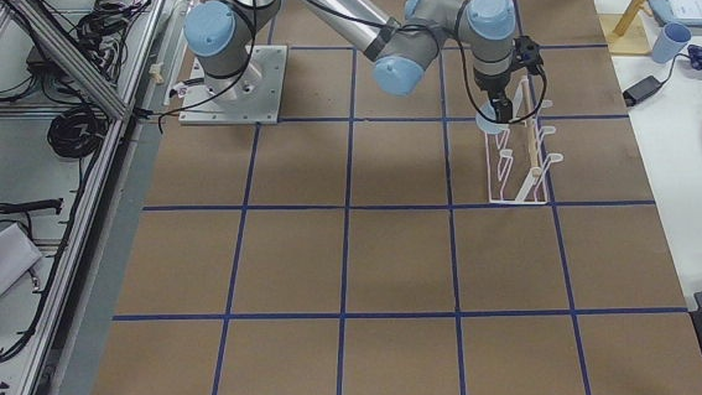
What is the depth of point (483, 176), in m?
1.097
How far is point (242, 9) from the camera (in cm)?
106.7
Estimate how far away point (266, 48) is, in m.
1.284
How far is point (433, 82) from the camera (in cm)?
123.6
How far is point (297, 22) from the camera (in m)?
1.342
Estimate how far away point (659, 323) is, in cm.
93.3
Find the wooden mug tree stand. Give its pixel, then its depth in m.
(629, 32), 1.401 m
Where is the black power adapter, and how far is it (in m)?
(640, 91), 1.283 m
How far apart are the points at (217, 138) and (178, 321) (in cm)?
43.4
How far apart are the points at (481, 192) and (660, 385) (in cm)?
50.6
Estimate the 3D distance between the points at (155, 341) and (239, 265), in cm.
20.9
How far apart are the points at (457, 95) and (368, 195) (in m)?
0.362
